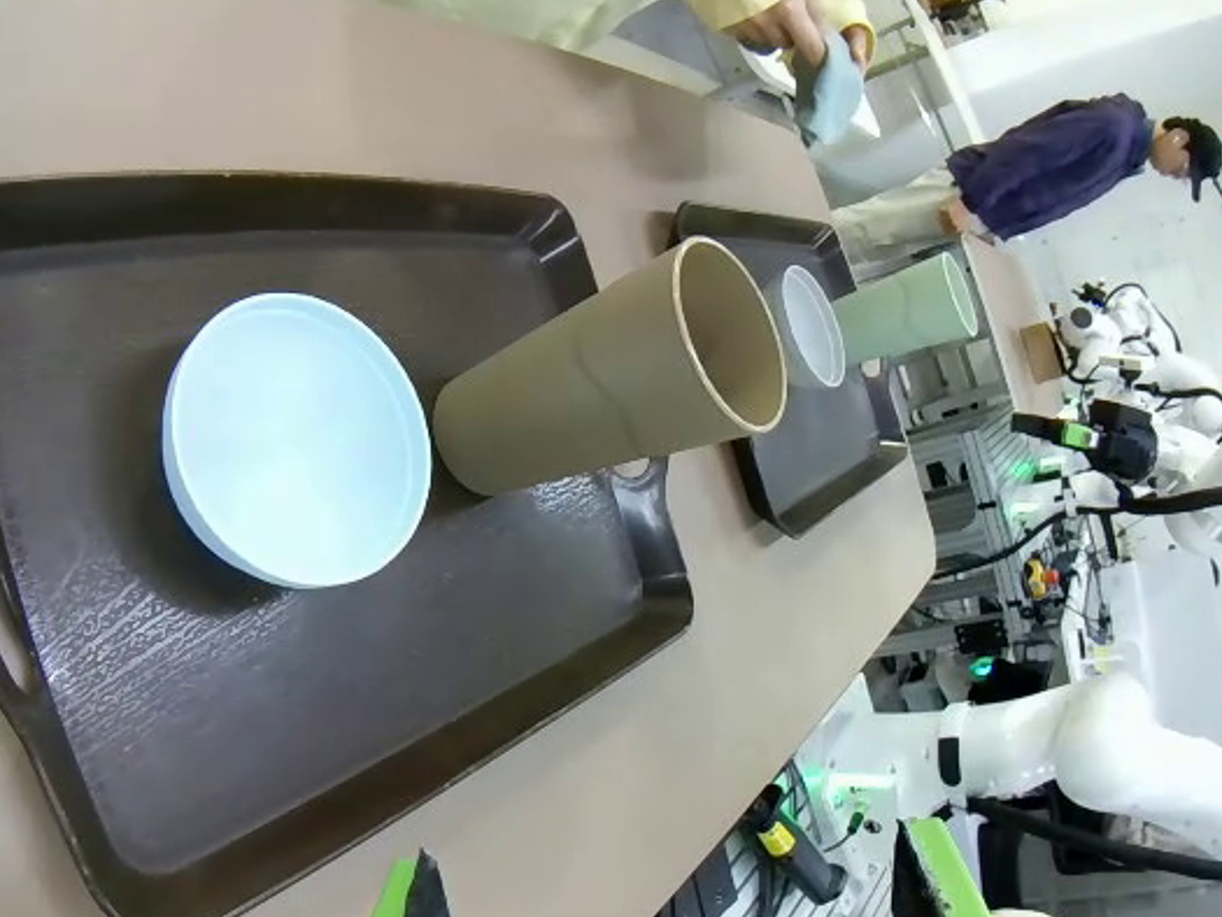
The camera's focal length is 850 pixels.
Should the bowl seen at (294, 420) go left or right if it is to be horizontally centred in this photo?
Right.
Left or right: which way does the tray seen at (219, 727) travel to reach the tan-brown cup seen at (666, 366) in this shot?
Right.
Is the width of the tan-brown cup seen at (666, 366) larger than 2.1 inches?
Yes.
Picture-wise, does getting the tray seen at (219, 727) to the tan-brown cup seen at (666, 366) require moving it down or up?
Up.
